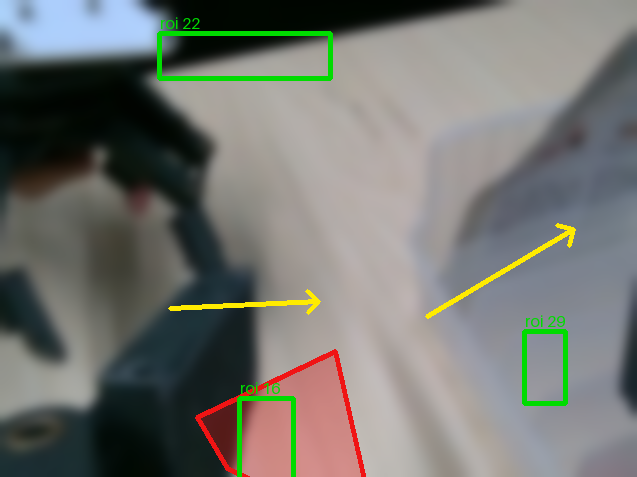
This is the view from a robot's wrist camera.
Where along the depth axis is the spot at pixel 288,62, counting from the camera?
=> roughly 0.509 m
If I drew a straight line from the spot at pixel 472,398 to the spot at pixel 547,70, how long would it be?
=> roughly 0.316 m
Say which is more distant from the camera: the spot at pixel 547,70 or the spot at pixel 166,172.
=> the spot at pixel 547,70
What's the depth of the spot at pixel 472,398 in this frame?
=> roughly 0.266 m
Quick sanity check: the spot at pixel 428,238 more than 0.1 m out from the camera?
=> yes
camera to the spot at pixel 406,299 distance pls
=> roughly 0.313 m
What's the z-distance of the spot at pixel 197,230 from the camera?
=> roughly 0.273 m
